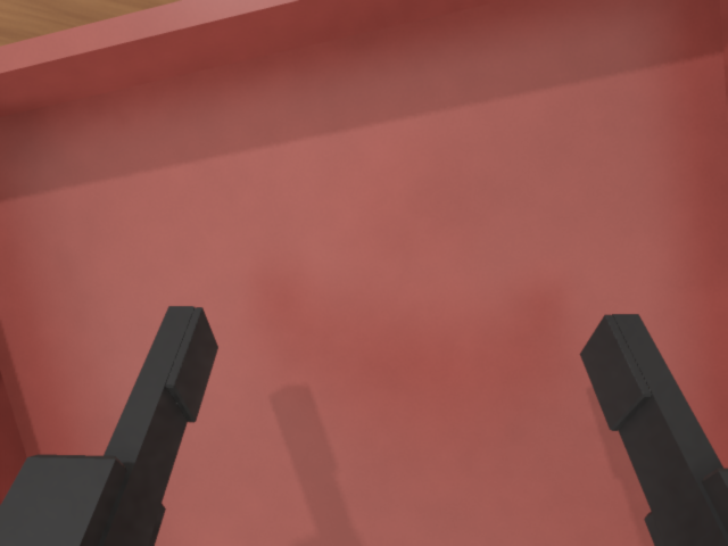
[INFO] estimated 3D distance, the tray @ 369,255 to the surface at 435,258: 2.3 cm
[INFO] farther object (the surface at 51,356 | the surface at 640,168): the surface at 51,356
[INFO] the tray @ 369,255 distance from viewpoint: 15.3 cm
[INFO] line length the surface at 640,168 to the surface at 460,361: 8.7 cm
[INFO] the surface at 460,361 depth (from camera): 15.6 cm
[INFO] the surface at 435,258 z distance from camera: 15.1 cm
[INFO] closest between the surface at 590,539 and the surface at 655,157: the surface at 655,157
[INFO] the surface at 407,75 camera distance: 14.3 cm
